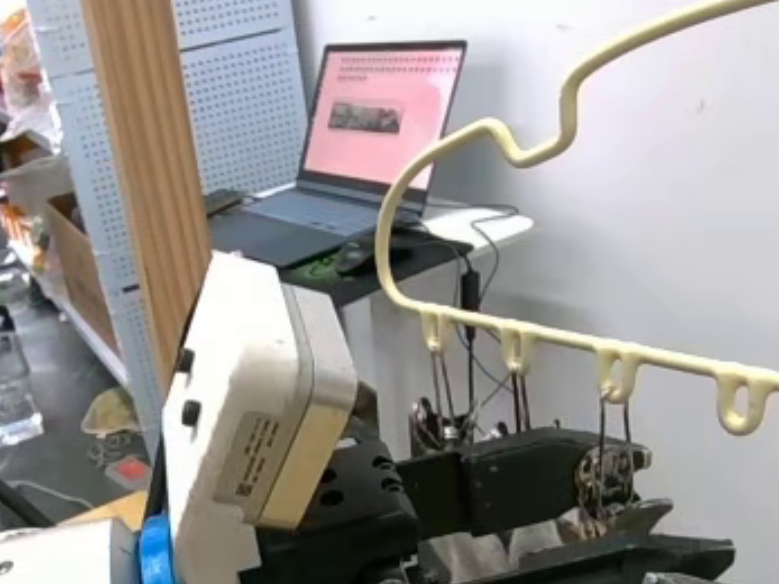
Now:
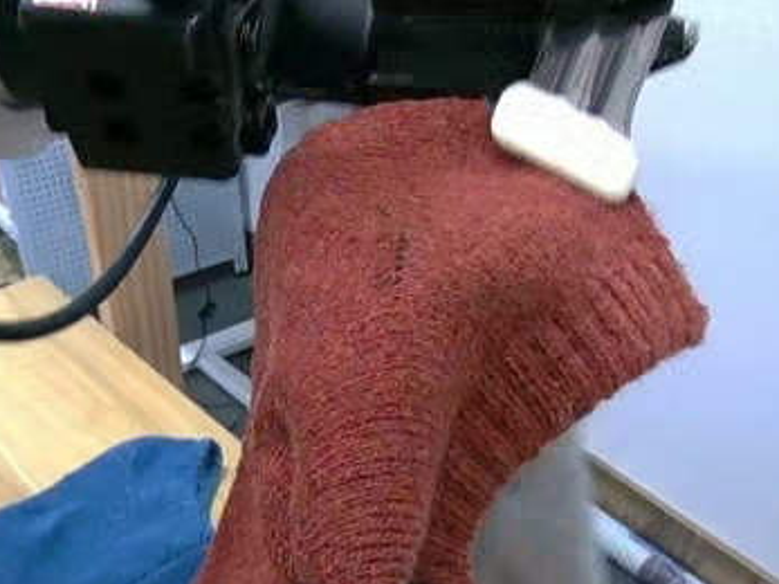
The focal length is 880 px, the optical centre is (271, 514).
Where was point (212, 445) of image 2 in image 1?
out of view
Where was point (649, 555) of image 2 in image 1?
out of view
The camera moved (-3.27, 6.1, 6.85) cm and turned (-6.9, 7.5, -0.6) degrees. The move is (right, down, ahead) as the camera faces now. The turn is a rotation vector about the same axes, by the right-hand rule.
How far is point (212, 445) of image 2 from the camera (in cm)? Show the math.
In image 1: out of view, so can't triangulate
Estimated depth ≈ 42.6 cm
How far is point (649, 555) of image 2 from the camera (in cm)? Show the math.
In image 1: out of view, so can't triangulate
Estimated depth ≈ 120.7 cm
